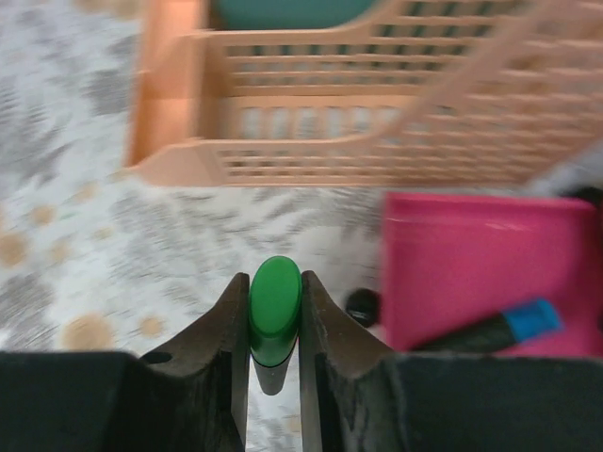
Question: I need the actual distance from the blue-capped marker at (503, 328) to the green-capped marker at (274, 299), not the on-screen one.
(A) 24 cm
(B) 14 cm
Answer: (A) 24 cm

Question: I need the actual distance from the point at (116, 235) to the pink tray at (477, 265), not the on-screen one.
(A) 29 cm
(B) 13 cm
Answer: (A) 29 cm

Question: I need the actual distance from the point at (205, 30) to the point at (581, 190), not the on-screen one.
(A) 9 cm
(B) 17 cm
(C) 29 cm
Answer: (C) 29 cm

